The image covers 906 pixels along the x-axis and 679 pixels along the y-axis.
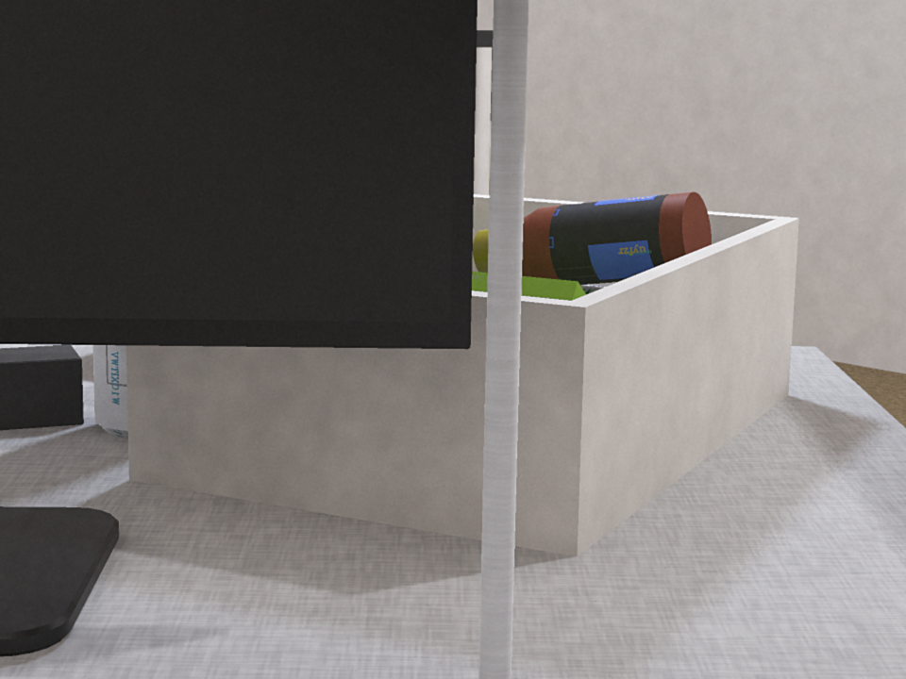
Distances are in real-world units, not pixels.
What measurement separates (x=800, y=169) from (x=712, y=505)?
357.3 cm

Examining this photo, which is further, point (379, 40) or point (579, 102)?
point (579, 102)

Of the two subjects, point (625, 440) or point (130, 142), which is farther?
point (625, 440)

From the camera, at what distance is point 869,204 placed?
4202mm

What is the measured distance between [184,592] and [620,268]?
1.317ft

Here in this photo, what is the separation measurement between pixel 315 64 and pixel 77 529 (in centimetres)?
25.3

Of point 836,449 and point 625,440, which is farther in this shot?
point 836,449

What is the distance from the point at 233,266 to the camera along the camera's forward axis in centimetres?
70.9

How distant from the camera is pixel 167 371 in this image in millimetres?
876

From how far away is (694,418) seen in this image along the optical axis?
0.935 m

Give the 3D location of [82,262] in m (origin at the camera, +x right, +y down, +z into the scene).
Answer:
(-0.157, -0.033, 0.706)

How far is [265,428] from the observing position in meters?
0.855

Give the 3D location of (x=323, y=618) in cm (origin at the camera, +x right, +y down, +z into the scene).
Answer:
(-5.5, 11.8, 70.5)

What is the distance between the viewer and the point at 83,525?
2.591 feet

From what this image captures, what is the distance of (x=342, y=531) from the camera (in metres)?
0.820

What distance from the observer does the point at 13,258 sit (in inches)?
27.76

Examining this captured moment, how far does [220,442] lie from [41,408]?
0.604ft
